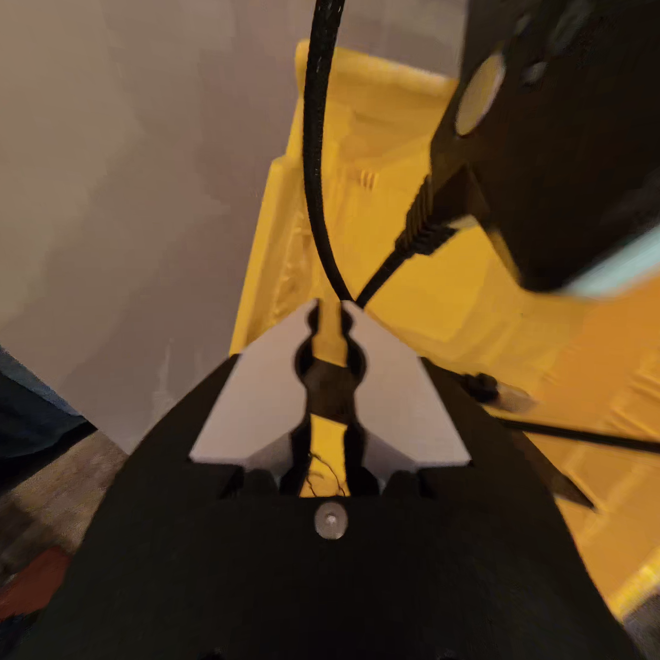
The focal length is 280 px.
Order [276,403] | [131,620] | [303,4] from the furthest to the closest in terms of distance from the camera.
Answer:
[303,4] > [276,403] > [131,620]

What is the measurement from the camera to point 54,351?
25.6cm

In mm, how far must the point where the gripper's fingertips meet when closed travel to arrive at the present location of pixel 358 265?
61

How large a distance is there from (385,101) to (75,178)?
24.2 centimetres

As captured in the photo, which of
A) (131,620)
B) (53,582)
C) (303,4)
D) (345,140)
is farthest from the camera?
(53,582)

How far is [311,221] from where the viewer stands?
125 millimetres

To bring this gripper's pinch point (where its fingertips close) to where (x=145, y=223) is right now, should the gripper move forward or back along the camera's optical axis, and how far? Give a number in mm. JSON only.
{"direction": "forward", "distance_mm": 60}

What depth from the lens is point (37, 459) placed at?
40.8cm

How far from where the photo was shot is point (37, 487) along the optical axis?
1.344 meters

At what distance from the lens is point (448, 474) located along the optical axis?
61mm

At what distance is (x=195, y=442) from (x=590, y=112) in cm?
10.1

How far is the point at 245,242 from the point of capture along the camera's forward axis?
0.208 meters

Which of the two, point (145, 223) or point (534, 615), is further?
point (145, 223)

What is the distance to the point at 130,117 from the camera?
7.60 inches

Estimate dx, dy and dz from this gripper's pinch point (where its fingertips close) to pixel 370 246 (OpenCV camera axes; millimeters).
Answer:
(28, -44, 43)

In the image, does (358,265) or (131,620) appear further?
(358,265)

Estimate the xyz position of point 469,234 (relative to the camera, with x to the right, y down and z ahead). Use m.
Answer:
(0.093, -0.064, 0.185)

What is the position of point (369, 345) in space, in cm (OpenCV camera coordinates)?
(1.4, 0.6, 10.0)

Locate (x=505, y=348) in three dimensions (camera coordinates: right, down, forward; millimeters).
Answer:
(129, 14, 203)

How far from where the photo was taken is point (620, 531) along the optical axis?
0.145m

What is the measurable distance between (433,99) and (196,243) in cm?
18.3

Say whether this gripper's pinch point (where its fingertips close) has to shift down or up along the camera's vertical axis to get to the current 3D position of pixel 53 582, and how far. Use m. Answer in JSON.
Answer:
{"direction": "down", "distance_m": 1.282}

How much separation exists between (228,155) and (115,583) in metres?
0.223

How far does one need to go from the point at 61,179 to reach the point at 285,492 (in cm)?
31.0

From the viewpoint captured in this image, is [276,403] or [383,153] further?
[383,153]

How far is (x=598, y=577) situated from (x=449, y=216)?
213 millimetres

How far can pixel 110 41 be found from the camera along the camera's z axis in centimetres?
18.2
